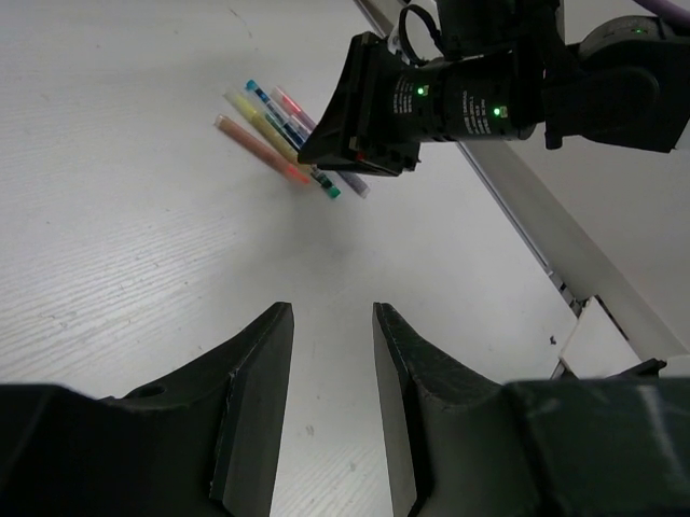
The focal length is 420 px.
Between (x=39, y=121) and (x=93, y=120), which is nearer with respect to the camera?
(x=39, y=121)

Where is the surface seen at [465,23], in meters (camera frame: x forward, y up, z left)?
(0.249, 0.144, -0.070)

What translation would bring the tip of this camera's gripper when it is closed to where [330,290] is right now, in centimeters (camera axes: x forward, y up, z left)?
(24.6, -0.8, 1.1)

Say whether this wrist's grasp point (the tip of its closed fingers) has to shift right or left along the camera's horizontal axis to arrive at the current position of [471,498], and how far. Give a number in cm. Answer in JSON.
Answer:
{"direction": "right", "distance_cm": 1.9}

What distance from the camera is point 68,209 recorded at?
295 millimetres

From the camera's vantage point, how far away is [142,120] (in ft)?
1.184

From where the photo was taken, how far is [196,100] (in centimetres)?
40.3

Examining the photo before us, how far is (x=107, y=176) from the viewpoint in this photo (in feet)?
1.056

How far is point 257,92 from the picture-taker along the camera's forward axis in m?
0.448

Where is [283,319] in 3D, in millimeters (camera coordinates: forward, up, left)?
(128, -17, 20)

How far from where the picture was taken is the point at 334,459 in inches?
12.87

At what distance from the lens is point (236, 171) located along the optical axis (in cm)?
39.4

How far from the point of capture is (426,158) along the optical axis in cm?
59.3

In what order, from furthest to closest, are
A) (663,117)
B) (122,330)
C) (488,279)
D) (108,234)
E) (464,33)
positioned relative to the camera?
(488,279) > (108,234) > (122,330) > (464,33) > (663,117)

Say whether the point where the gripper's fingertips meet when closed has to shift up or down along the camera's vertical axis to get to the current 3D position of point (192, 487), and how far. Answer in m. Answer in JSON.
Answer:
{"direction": "down", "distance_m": 0.017}

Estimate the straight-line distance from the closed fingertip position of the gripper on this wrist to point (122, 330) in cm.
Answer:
20.0

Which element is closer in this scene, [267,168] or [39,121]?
[39,121]

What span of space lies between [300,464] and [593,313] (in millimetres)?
556

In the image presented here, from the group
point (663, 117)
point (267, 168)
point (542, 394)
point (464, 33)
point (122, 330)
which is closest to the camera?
point (542, 394)

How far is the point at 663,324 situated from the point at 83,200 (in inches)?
30.71

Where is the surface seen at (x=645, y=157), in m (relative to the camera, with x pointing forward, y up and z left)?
(0.591, 0.152, -0.421)

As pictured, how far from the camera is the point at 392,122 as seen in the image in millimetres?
326

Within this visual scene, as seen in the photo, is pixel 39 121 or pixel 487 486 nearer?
pixel 487 486

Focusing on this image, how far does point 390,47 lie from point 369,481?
34.1 centimetres

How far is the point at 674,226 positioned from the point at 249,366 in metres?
0.710

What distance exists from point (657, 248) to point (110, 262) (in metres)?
0.706

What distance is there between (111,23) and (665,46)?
433mm
